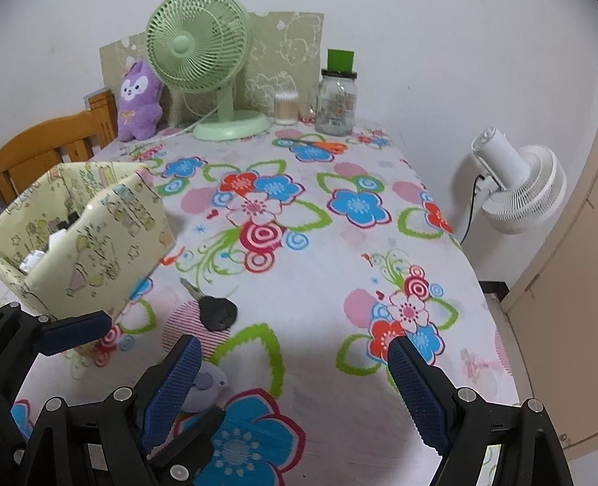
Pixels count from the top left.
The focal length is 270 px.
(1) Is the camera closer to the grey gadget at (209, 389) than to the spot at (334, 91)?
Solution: yes
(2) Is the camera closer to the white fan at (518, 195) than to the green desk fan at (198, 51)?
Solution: no
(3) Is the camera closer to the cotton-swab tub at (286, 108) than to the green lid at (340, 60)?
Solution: no
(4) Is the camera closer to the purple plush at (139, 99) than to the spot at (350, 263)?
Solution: no
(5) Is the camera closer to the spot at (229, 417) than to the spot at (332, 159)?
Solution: yes
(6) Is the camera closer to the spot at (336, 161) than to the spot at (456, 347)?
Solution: no
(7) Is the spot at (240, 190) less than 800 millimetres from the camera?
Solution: yes
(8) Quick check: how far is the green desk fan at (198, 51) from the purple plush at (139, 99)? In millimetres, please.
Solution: 251
